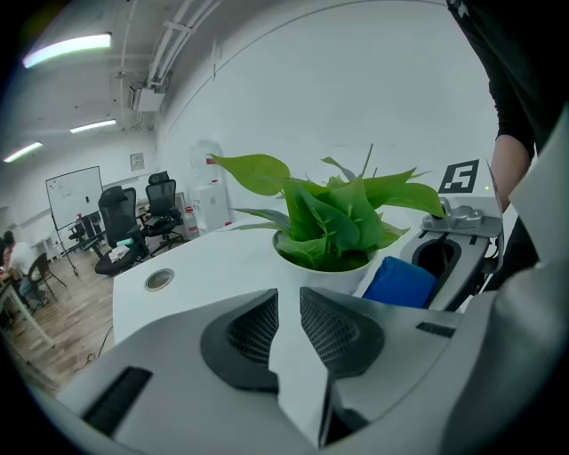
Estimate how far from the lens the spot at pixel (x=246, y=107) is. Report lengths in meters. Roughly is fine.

0.88

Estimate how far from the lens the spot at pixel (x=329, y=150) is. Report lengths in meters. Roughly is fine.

0.70

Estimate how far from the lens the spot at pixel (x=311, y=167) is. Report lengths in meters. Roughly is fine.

0.79

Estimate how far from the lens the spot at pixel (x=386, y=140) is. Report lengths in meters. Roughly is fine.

0.52

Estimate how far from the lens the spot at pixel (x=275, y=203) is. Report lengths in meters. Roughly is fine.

1.05

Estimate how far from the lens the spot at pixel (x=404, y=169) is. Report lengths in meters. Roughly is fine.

0.51

